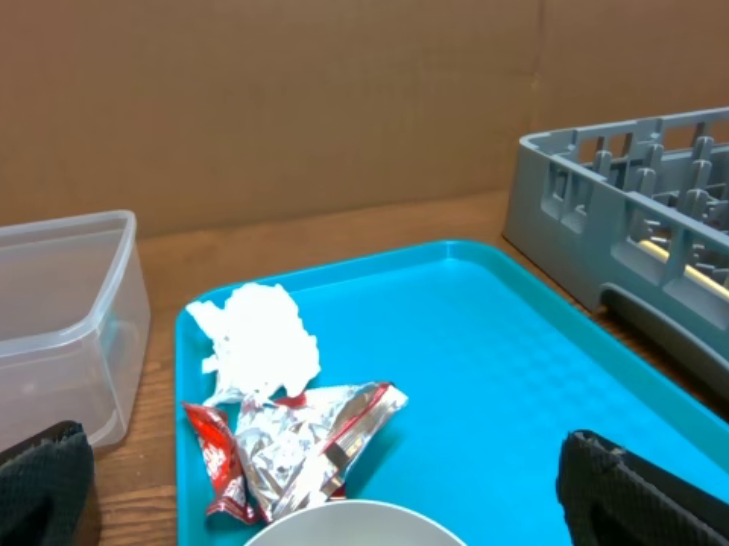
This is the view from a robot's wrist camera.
Question: Is the point at (x=552, y=270) farther from the camera than the point at (x=84, y=258), or is it the other way around?
(A) the point at (x=84, y=258)
(B) the point at (x=552, y=270)
Answer: (B)

Question: Quick one: the point at (x=410, y=513) nearer the lens than the point at (x=272, y=264)?
(A) Yes
(B) No
Answer: (A)

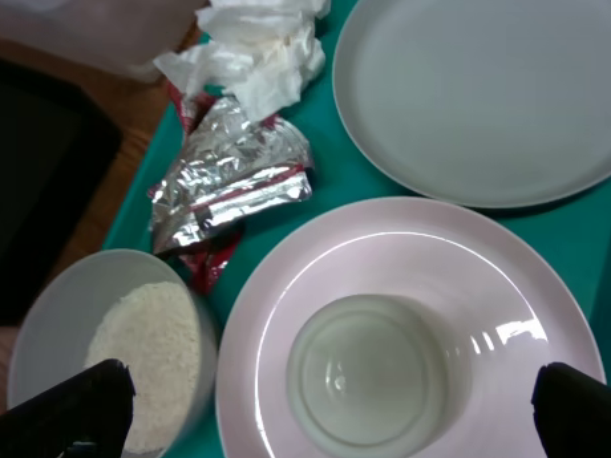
Question: Is the point at (x=591, y=81) farther from the camera than the point at (x=553, y=382), or is it the other way around?
(A) the point at (x=591, y=81)
(B) the point at (x=553, y=382)
Answer: (A)

Question: Quick one: the point at (x=219, y=109) nearer the lens than the point at (x=266, y=303)?
(A) Yes
(B) No
Answer: (B)

